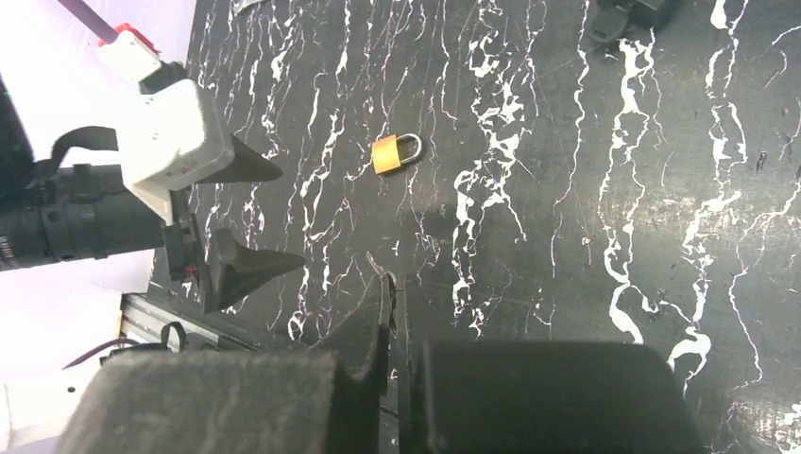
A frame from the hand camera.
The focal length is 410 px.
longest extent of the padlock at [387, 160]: 0.054 meters
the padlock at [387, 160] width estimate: 0.033 meters
